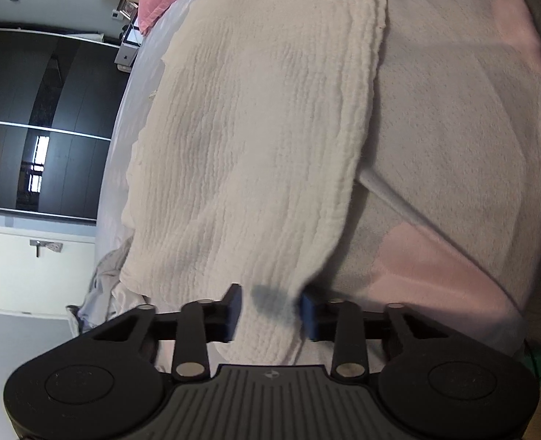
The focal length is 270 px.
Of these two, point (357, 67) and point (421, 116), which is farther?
point (357, 67)

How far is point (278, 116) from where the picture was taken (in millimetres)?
167

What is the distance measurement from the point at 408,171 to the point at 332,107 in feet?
0.18

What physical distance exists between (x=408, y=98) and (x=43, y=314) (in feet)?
9.91

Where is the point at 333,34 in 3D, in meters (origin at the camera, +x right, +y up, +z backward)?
(0.040, 0.119, -0.143)

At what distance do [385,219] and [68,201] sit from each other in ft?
8.70

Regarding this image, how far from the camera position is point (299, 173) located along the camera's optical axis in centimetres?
14.9

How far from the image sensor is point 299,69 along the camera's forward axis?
15.9 centimetres

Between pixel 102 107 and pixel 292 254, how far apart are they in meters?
2.61

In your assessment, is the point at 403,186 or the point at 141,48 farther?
the point at 141,48

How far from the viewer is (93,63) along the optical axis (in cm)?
180.5

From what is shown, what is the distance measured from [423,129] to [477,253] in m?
0.06

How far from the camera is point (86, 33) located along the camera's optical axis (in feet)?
5.41

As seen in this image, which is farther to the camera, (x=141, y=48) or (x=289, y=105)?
(x=141, y=48)

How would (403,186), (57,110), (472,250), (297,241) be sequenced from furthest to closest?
(57,110) → (297,241) → (403,186) → (472,250)

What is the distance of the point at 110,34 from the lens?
179.1cm

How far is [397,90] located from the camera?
112 mm

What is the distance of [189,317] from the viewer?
0.09 meters

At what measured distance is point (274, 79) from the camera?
0.580 ft

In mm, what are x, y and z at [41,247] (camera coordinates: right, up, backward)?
(-2064, -234, -1807)

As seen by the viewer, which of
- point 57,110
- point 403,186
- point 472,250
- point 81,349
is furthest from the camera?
point 57,110

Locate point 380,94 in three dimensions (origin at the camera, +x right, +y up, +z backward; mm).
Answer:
(55, 63, -119)

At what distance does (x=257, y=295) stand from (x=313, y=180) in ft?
0.24
